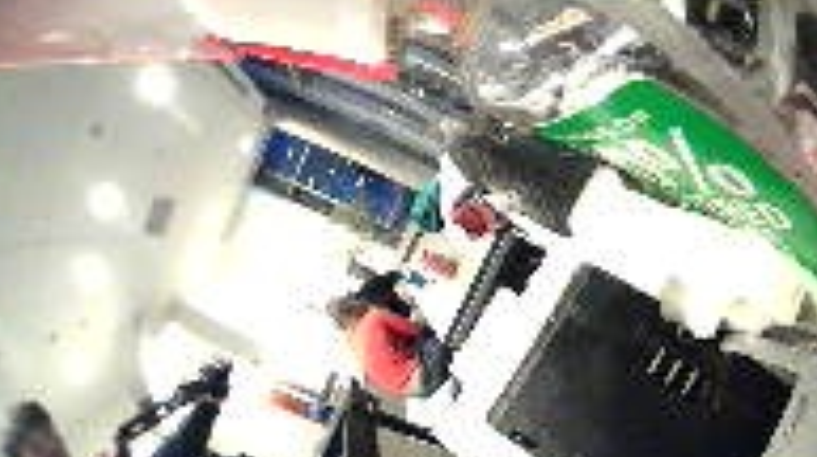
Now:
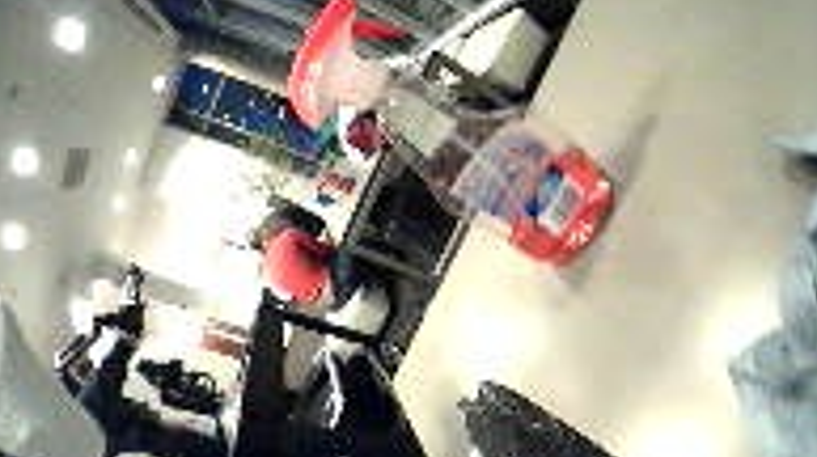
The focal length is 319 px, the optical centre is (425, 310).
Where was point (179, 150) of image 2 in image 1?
[264, 212]
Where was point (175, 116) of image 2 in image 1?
[261, 179]
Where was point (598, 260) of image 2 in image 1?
out of view
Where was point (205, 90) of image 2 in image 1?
[290, 156]
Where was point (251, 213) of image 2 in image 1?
[332, 279]
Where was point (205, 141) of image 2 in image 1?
[289, 205]
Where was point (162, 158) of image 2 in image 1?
[247, 219]
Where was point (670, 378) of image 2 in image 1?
out of view
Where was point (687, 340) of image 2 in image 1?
out of view
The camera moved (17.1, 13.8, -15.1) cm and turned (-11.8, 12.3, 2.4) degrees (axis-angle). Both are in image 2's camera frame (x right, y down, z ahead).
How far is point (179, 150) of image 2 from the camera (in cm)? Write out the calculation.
In image 1: (264, 212)
Lens distortion: too large to triangulate
Depth by eye ≈ 420.4 cm
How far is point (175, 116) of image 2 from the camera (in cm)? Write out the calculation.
In image 1: (261, 179)
Lens distortion: too large to triangulate
Depth by eye ≈ 407.6 cm
